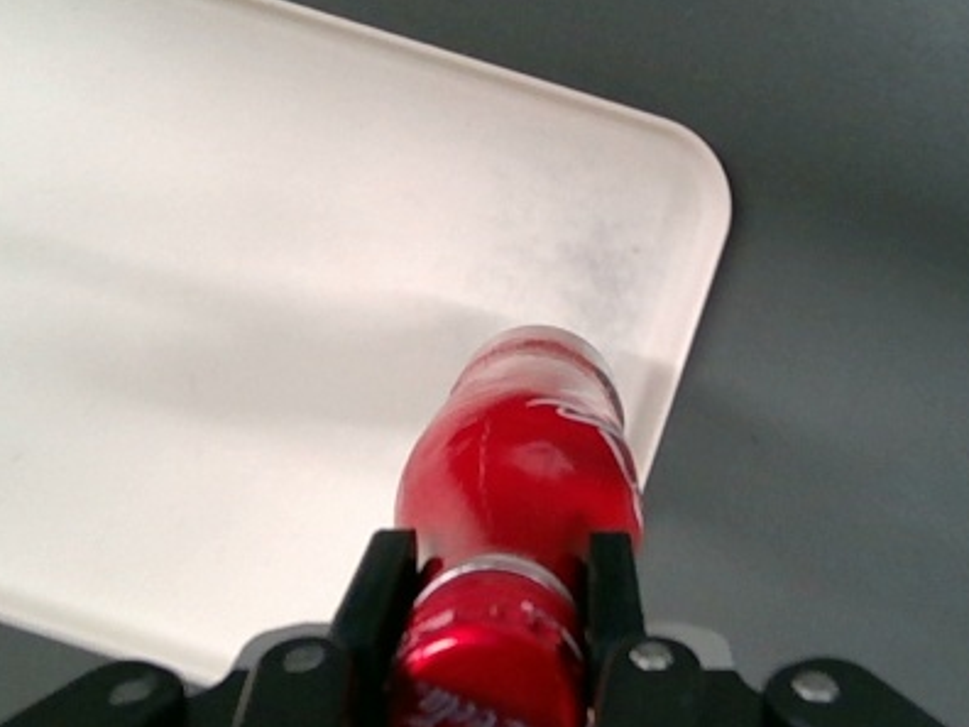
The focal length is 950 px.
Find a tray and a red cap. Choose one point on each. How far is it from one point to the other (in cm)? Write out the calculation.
Tray: at (135, 248), depth ≈ 37.1 cm
Red cap: at (490, 669), depth ≈ 11.7 cm
Difference across the image ≈ 16.5 cm
Depth difference = 37.1 - 11.7 = 25.4 cm
Total distance = √(difference across the image² + depth difference²) = √(16.5² + 25.4²) = 30.3 cm
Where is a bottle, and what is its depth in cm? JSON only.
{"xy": [517, 473], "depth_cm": 16.5}
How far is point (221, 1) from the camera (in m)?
0.36
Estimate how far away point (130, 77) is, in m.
0.37
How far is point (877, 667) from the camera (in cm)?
38.2
